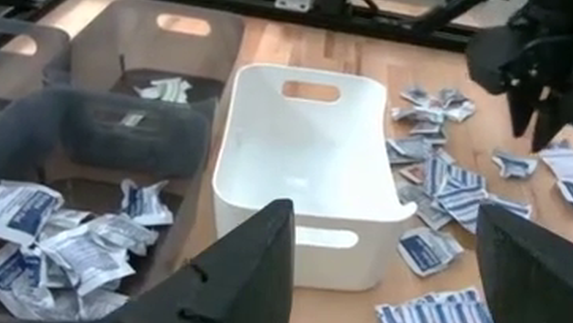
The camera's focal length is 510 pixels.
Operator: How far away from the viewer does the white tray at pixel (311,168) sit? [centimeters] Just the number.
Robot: 43.2
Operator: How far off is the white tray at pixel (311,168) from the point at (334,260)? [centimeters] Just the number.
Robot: 11.8
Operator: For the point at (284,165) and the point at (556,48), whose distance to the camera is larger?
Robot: point at (284,165)
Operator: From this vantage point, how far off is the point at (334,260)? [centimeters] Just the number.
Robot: 33.0
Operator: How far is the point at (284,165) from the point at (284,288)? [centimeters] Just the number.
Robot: 34.1
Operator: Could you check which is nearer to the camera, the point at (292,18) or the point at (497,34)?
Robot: point at (497,34)
